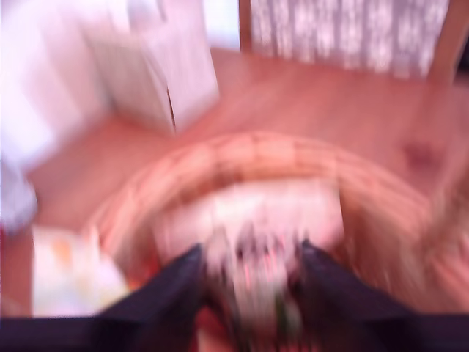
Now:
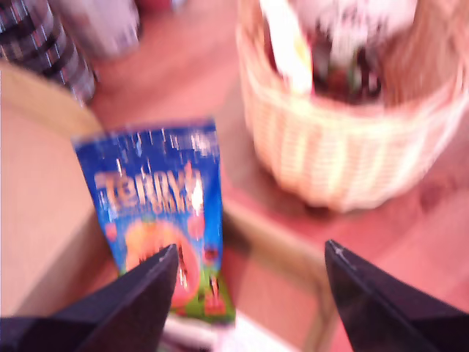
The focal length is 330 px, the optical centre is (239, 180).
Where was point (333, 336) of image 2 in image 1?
out of view
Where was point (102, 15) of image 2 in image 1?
out of view
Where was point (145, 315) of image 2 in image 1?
on the gripper
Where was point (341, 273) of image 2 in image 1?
on the gripper
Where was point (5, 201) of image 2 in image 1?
out of view
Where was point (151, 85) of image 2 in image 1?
out of view
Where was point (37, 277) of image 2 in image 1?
out of view
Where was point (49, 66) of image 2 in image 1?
out of view
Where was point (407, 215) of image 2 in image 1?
out of view
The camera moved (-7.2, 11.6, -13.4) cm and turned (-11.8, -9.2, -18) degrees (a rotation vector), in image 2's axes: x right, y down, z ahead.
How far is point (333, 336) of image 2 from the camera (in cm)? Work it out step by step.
Same point in image 1: out of view, so can't triangulate
Depth ≈ 27.2 cm
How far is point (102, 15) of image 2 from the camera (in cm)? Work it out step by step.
Same point in image 1: out of view, so can't triangulate
Depth ≈ 37.5 cm
